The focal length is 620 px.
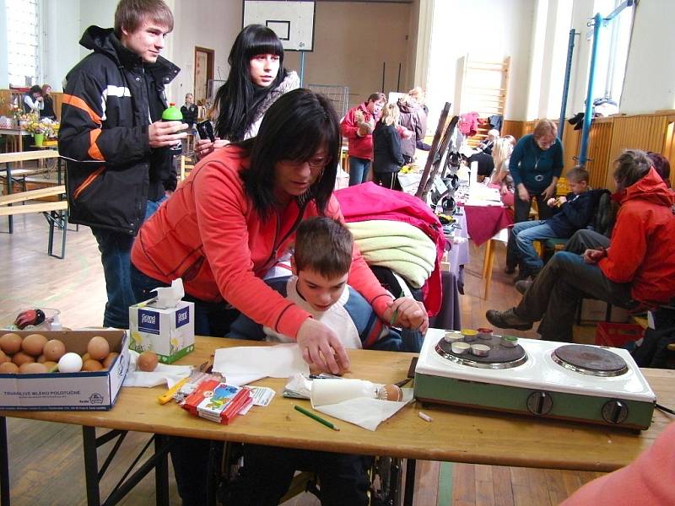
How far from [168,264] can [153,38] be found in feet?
2.97

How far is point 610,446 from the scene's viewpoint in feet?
3.46

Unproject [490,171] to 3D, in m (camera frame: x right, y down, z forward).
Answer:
(1.60, -0.85, 6.47)

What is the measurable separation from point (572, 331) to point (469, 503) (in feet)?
5.88

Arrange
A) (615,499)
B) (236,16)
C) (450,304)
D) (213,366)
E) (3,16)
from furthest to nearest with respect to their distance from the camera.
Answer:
(236,16) → (3,16) → (450,304) → (213,366) → (615,499)

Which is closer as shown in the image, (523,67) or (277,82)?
(277,82)

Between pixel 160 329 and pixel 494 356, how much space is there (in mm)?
684

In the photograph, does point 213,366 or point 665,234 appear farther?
point 665,234

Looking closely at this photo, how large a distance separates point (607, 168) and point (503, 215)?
1.65m

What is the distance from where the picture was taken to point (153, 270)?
159 centimetres

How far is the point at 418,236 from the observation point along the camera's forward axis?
2.03m

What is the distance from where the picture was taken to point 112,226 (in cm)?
205

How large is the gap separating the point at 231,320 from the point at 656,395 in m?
1.03

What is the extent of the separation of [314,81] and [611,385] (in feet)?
49.0

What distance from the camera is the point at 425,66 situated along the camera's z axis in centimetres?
983

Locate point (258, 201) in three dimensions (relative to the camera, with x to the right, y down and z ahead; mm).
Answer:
(-179, -118, 1407)

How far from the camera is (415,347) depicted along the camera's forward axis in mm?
1684

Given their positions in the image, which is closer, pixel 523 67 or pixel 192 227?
pixel 192 227

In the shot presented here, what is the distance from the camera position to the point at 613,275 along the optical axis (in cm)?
304

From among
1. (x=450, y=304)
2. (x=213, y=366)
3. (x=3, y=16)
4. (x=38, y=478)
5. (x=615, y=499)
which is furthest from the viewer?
(x=3, y=16)

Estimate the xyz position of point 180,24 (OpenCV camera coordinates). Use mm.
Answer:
(-2819, -4089, 11094)

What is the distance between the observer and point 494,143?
22.2ft

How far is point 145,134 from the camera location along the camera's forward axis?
202cm
